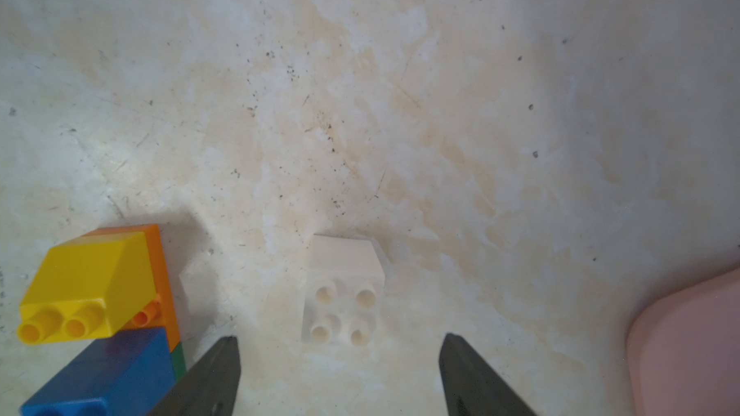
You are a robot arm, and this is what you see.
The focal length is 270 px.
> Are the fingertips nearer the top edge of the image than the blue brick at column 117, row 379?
yes
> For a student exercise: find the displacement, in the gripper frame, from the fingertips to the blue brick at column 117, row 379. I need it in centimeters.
left: 9.7 cm, down: 3.6 cm, forward: 0.7 cm
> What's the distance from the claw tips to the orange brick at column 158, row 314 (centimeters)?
10.6 cm
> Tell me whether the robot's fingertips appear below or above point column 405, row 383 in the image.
above
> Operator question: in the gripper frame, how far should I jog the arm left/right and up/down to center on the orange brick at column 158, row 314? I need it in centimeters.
left: 9.5 cm, down: 3.2 cm
